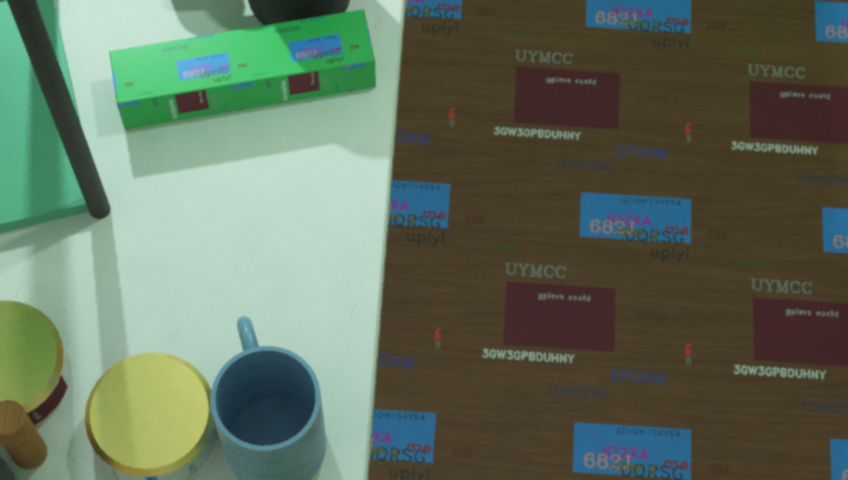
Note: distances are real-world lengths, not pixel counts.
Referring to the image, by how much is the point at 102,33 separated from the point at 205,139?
0.119 m

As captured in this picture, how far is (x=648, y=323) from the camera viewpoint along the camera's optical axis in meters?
2.003

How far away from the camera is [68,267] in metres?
1.196

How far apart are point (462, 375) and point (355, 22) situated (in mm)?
808

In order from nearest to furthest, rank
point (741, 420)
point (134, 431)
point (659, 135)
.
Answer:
point (134, 431)
point (741, 420)
point (659, 135)

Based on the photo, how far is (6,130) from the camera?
1224 millimetres

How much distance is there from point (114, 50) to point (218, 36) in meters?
0.074

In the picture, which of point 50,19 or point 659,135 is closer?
point 50,19

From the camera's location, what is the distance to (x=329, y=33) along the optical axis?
4.034ft

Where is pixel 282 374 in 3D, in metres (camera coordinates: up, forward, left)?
(-0.087, 1.110, 0.091)

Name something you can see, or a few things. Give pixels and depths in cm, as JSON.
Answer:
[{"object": "box", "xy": [243, 69], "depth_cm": 121.7}, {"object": "can", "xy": [151, 418], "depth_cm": 111.6}]

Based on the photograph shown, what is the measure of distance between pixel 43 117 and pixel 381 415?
0.811 m

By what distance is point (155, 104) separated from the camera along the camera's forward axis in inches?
47.86

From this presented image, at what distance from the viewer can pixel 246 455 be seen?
1.062 metres

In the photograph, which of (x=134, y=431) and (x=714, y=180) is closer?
(x=134, y=431)

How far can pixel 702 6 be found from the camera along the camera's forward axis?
2179mm

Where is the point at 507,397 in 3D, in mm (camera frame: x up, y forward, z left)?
(-180, 1963, -95)

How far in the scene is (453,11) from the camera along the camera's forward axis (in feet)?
7.124
